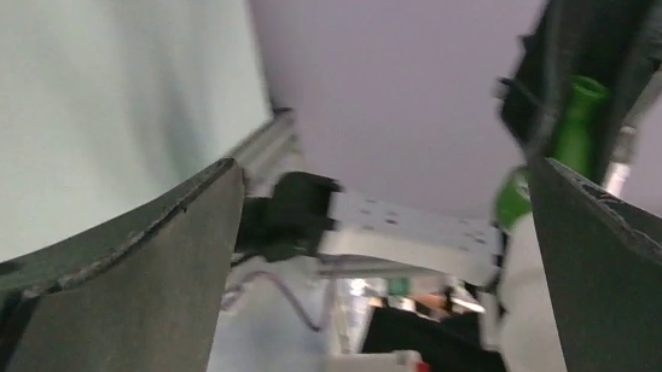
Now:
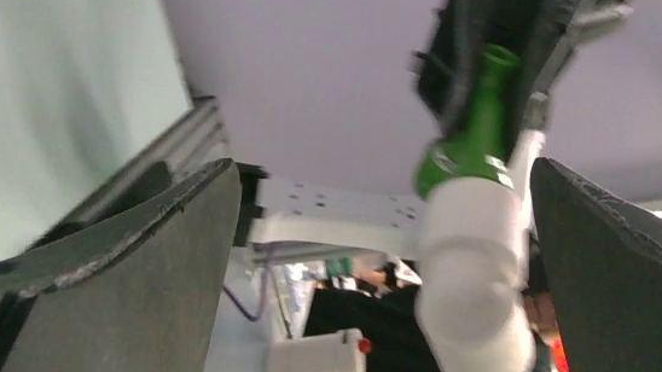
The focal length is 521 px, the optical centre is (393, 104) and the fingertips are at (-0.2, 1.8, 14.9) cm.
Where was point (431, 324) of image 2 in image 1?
[512, 352]
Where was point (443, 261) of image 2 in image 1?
[525, 289]
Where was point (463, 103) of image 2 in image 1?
[550, 133]
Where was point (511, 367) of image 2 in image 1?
out of view
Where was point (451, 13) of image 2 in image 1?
[540, 43]
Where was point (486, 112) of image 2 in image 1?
[573, 144]
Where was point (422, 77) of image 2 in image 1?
[506, 104]
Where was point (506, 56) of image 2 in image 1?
[596, 88]
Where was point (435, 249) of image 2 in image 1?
[517, 276]
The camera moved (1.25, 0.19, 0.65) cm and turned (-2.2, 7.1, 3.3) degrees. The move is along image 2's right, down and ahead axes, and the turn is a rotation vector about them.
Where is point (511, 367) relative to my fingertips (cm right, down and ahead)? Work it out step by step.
In image 1: out of view, so can't triangulate
Depth by eye ≈ 17.7 cm
Right of the camera = (x − centre x) × depth ÷ focal length = (511 − 393) × 17.7 ÷ 521 = 4.0 cm
Down from the camera = (y − centre y) × depth ÷ focal length = (367 − 104) × 17.7 ÷ 521 = 8.9 cm
From the fingertips = (right, down, depth) − fingertips = (4.0, 8.9, 17.7) − (-0.2, 1.8, 14.9) = (4.2, 7.1, 2.8) cm
Between the fingers? no
